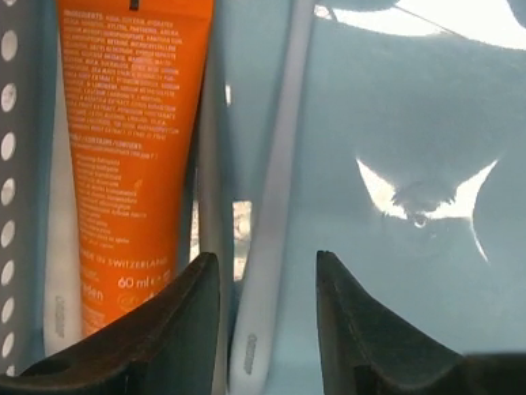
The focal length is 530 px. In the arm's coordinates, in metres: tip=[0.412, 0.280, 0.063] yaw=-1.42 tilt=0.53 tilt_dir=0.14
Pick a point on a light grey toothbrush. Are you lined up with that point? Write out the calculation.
Light grey toothbrush: at (261, 286)
Spot straight below the gripper: (271, 214)
Offset right in the picture ≈ -0.004 m
Offset up in the picture ≈ -0.029 m
Picture right, in the arm's axes = (cos(yaw), sin(yaw)) = (cos(-1.42), sin(-1.42)) = (0.150, -0.989)
Picture up, in the arm's axes = (-sin(yaw), cos(yaw)) = (0.989, 0.150)
Move = offset right * picture right + offset up * picture up = -0.004 * (0.150, -0.989) + (-0.029) * (0.989, 0.150) = (-0.029, 0.000) m
Target = tip + move = (0.412, 0.280) + (-0.029, 0.000) = (0.383, 0.280) m
Length of the move = sqrt((-0.029)^2 + 0.000^2) = 0.029 m
Lined up (within 0.02 m)? 0.029 >= 0.02, so no
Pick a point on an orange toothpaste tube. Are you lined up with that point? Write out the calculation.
Orange toothpaste tube: at (135, 41)
Spot straight below the gripper: (271, 214)
Offset right in the picture ≈ -0.037 m
Offset up in the picture ≈ 0.059 m
Picture right, in the arm's axes = (cos(yaw), sin(yaw)) = (cos(-1.42), sin(-1.42)) = (0.150, -0.989)
Picture up, in the arm's axes = (-sin(yaw), cos(yaw)) = (0.989, 0.150)
Move = offset right * picture right + offset up * picture up = -0.037 * (0.150, -0.989) + 0.059 * (0.989, 0.150) = (0.053, 0.045) m
Target = tip + move = (0.412, 0.280) + (0.053, 0.045) = (0.465, 0.325) m
Length of the move = sqrt(0.053^2 + 0.045^2) = 0.070 m
Lined up (within 0.02 m)? 0.070 >= 0.02, so no
